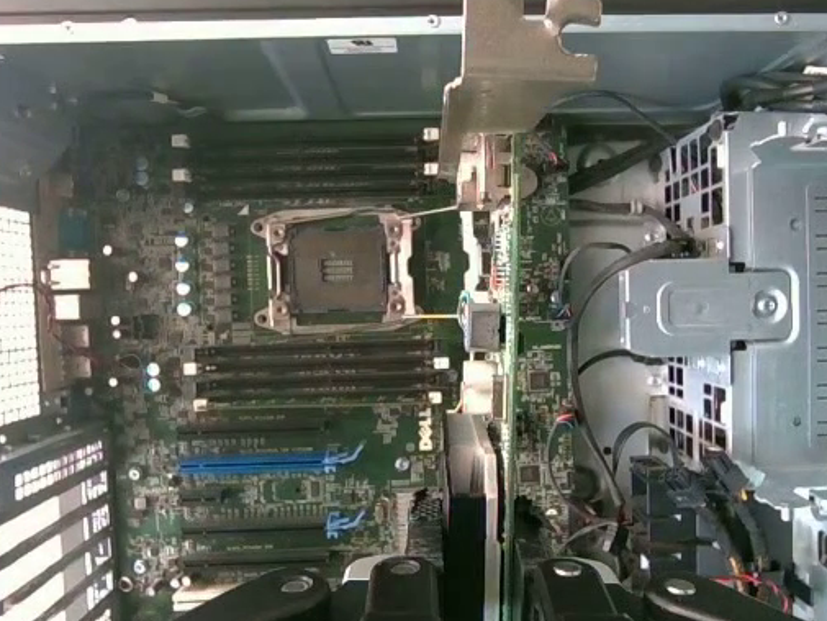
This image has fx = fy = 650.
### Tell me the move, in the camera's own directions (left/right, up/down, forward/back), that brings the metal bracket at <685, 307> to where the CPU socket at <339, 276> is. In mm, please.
185 mm to the left, 21 mm up, 72 mm forward

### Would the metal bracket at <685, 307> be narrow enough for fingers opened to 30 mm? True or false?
false

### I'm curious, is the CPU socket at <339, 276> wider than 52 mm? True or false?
true

